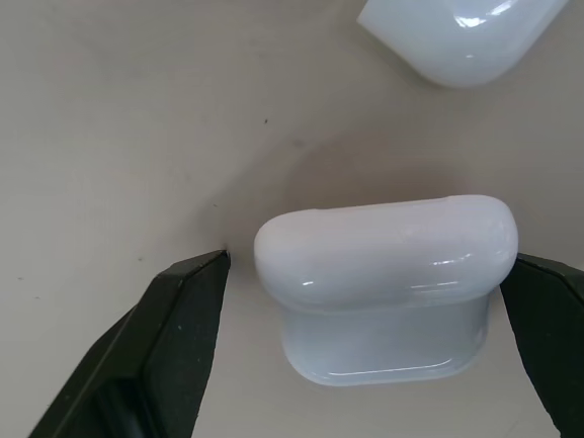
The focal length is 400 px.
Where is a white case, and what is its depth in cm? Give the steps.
Pixel: (386, 283)
Edges: (278, 303), (502, 282)
Size in the image = sqrt((502 - 278)^2 + (303 - 282)^2) = 225 px
Real size ≈ 4.4 cm
Distance = focal length * real size / size in the image = 400 * 4.4 / 225 = 7.8 cm
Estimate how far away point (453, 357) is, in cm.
9.5
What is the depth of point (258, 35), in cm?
7.7
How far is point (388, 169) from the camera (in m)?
0.086
